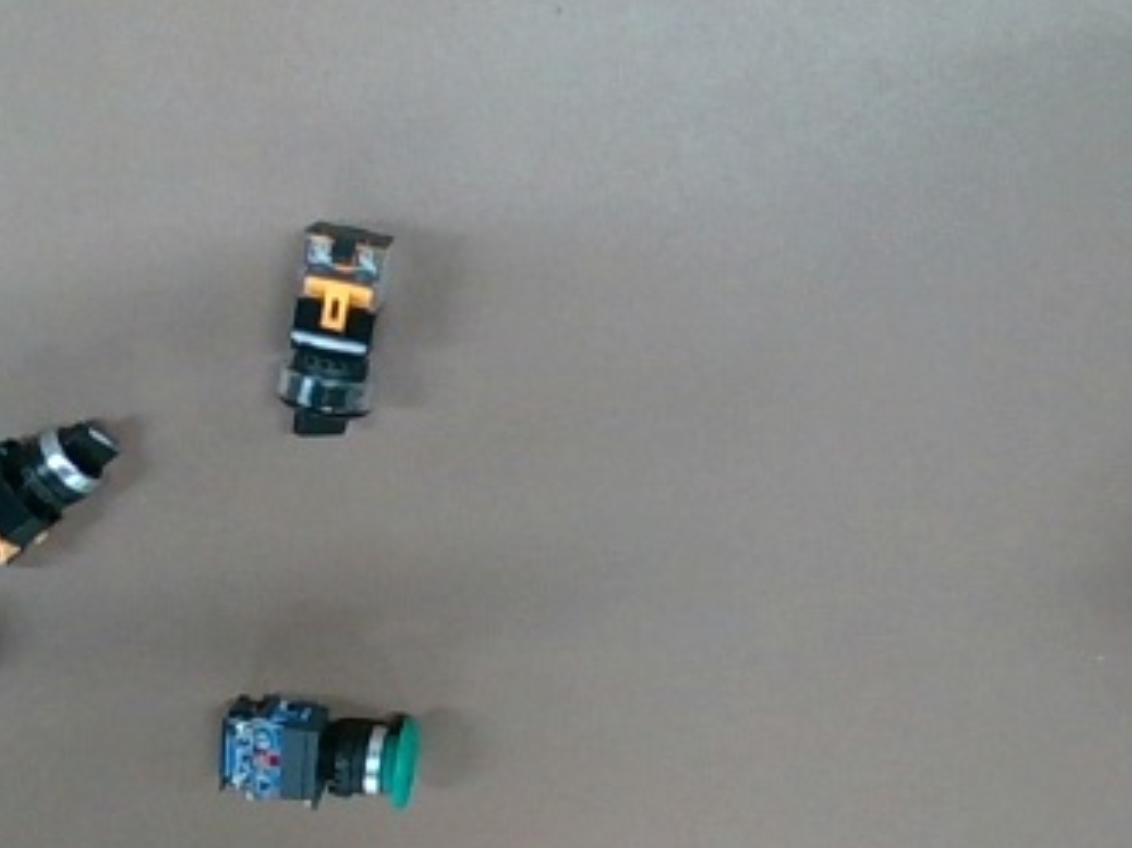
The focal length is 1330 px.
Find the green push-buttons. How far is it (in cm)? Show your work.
Location: (319, 757)
Edges: (219, 744), (420, 760)
Size in pixels = sqrt((420 - 219)^2 + (760 - 744)^2) = 202 px
Physical size ≈ 8.2 cm
Depth = focal length * physical size / size in pixels = 1330 * 8.2 / 202 = 54.0 cm
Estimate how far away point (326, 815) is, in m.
0.577
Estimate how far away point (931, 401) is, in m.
0.514
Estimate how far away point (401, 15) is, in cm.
46.6
